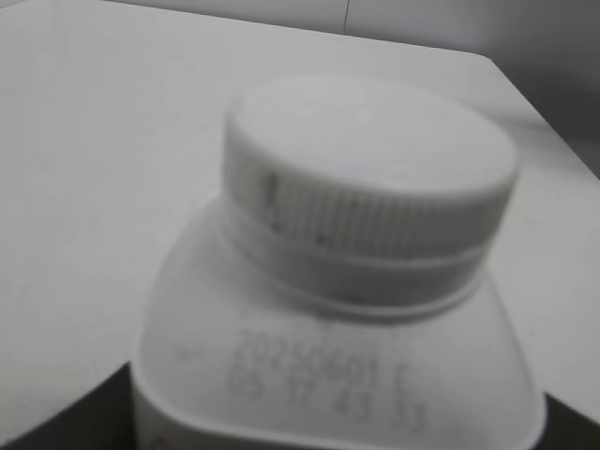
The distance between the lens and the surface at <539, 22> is 58.5 centimetres.
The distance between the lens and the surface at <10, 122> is 31.4 centimetres.
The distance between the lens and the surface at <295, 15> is 61.0 centimetres.
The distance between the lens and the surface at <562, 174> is 34.3 centimetres.
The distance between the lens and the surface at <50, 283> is 20.2 centimetres.
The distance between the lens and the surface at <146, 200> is 26.0 centimetres.
